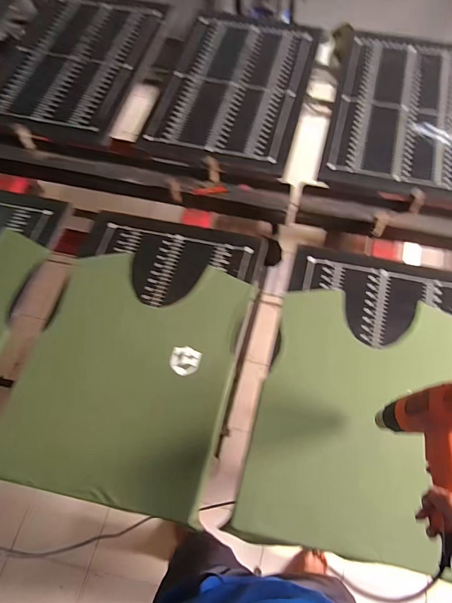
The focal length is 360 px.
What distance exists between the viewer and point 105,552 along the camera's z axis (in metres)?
1.39

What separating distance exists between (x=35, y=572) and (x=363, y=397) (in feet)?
4.86

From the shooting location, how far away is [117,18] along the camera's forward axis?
4.452ft

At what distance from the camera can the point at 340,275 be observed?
79.8 centimetres

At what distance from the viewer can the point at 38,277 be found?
2.870 ft

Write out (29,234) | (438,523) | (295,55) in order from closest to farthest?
(438,523)
(29,234)
(295,55)

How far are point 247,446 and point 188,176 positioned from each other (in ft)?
2.20

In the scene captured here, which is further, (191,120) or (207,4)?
(207,4)

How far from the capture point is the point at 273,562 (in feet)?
4.01

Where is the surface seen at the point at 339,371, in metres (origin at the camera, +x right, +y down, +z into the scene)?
(0.231, 0.144, 0.695)

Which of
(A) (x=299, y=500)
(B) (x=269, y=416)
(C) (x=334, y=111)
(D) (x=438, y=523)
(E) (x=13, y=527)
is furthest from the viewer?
(E) (x=13, y=527)

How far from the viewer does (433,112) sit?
104.9 centimetres

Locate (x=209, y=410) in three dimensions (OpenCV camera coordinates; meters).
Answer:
(-0.027, 0.214, 0.680)

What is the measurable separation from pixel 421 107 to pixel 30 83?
1106mm

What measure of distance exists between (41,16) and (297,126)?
1.01 meters

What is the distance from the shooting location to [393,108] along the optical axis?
1065 mm

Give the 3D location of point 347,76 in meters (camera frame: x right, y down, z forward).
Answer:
(0.370, -0.642, 1.152)

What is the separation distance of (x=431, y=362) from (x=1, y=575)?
170.1 centimetres

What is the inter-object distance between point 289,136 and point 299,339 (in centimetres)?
59.4

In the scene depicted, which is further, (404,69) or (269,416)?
(404,69)

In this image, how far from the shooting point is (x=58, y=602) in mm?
1303

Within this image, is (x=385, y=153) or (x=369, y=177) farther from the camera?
(x=385, y=153)

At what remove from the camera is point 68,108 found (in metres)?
1.15
